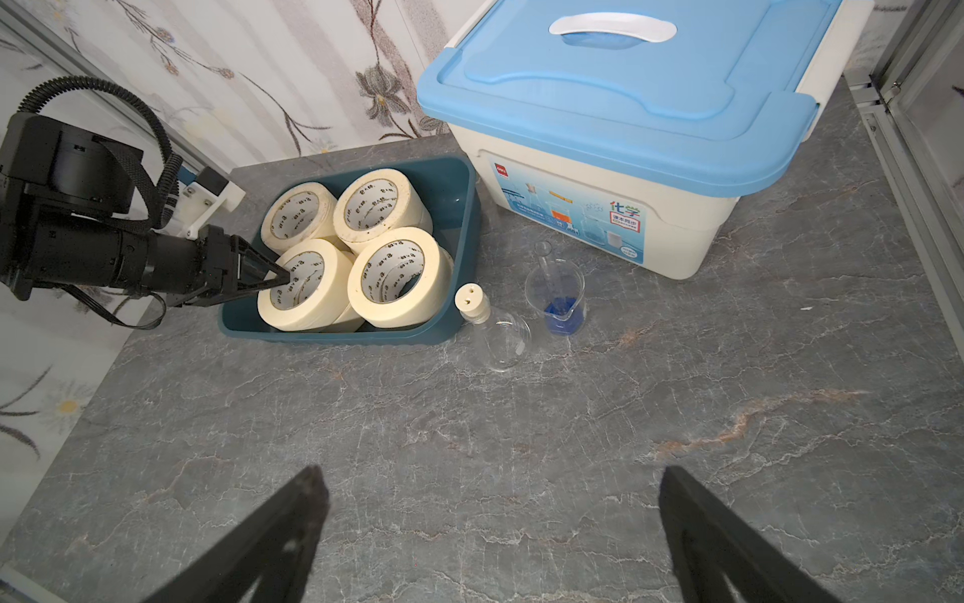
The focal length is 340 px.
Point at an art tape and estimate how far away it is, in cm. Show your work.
Location: (411, 310)
Edges: (363, 318), (438, 243)
Size in the image = sqrt((438 - 363)^2 + (318 - 243)^2) = 106 px
Actual size: about 11.5 cm
Distance from the camera = focal length * actual size / size in the image = 340 * 11.5 / 106 = 36.9 cm
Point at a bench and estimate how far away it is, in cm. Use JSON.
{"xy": [521, 443], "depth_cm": 34.3}
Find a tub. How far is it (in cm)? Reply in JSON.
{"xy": [625, 131], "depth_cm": 24.1}
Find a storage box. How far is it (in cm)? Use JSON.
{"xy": [339, 336], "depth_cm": 39.1}
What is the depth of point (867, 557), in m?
0.240
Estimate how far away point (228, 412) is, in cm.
47.6
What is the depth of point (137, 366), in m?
0.589
